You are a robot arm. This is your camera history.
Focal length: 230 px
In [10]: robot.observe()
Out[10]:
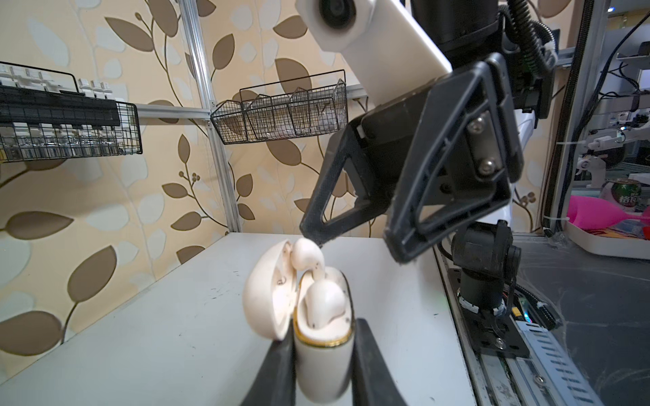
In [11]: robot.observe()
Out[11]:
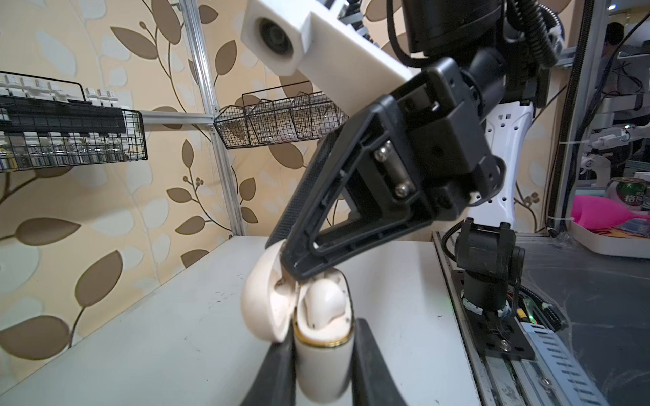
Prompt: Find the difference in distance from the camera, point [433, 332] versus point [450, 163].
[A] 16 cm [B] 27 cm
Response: [B]

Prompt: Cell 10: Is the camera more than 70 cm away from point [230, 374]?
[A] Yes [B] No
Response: [B]

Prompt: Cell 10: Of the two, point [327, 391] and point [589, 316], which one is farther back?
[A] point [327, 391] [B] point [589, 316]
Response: [B]

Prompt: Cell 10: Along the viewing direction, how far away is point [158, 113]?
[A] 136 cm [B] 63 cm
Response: [B]

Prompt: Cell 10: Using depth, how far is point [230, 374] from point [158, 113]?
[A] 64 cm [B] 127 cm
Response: [A]

